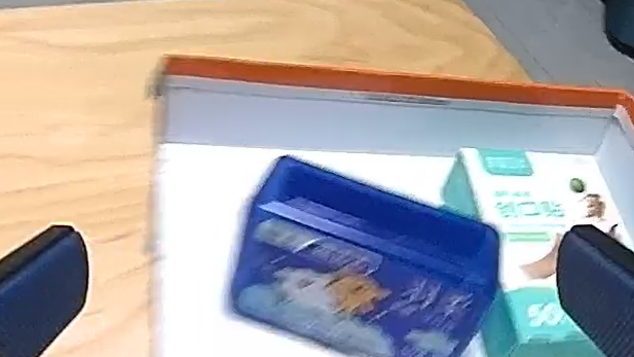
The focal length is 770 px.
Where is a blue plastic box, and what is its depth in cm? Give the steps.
Location: (370, 273)
Opposite edges: (244, 230), (485, 311)
Apparent size = sqrt((485 - 244)^2 + (311 - 230)^2) = 254 px
Physical size: about 8.2 cm
Depth = focal length * physical size / apparent size = 770 * 8.2 / 254 = 24.9 cm
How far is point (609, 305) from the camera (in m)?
0.110
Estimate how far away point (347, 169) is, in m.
0.325
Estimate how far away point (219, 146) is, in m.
0.325
